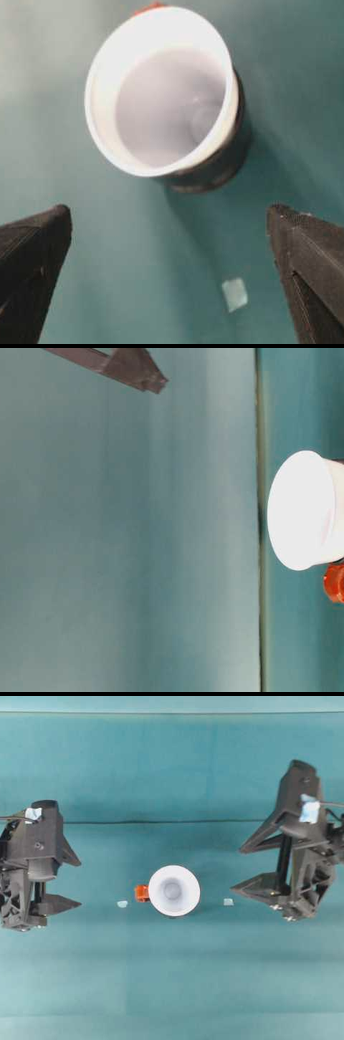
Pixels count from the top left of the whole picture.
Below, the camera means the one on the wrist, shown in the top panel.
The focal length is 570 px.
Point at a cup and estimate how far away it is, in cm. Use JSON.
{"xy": [160, 88], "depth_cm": 32.3}
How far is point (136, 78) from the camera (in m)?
0.307
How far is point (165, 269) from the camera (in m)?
0.348
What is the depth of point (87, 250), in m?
0.361
